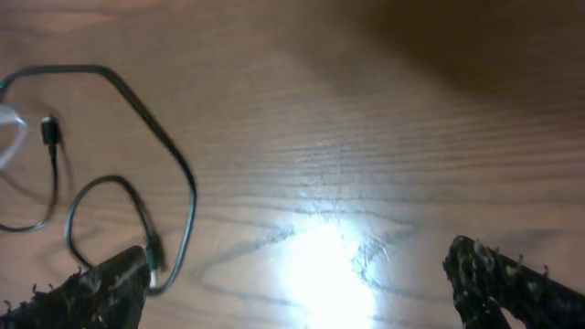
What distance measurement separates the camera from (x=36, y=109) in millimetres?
279

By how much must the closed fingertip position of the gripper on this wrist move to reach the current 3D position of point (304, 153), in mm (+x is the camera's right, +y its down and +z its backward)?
(11, -41, -113)

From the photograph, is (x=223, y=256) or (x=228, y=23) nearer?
(x=228, y=23)

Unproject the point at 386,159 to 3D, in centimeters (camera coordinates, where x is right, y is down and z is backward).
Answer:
(6.3, -0.2, -19.2)

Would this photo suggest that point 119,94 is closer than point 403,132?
No

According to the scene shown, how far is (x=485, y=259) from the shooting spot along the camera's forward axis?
0.256 feet

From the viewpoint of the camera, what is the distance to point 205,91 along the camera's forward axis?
0.731 ft

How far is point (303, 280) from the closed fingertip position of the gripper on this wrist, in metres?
0.14

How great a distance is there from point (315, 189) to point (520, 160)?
0.406 feet

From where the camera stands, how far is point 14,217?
317 mm

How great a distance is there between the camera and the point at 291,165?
21.2 cm

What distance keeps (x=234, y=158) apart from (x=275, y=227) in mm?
60

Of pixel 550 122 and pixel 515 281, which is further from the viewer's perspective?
pixel 550 122

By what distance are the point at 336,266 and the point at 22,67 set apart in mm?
334

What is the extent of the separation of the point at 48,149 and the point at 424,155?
330 millimetres

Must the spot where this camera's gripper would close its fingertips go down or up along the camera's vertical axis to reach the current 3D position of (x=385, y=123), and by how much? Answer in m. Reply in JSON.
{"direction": "up", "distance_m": 0.060}

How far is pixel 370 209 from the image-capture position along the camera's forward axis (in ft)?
0.66

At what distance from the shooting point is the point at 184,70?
22.5 cm

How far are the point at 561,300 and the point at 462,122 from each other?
0.443 ft

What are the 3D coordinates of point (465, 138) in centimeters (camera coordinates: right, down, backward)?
(10.5, -1.5, -17.7)

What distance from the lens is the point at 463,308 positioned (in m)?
0.09

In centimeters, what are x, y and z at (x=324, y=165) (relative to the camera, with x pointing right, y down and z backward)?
(2.4, 0.2, -20.5)

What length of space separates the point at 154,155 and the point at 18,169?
0.571ft

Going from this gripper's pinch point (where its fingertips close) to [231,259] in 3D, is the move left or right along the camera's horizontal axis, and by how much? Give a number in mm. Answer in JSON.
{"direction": "left", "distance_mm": 47}

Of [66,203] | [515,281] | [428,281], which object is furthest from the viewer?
[66,203]

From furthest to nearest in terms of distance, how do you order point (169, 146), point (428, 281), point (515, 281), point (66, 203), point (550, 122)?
point (66, 203) > point (169, 146) > point (428, 281) > point (550, 122) > point (515, 281)

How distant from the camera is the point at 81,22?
0.807 ft
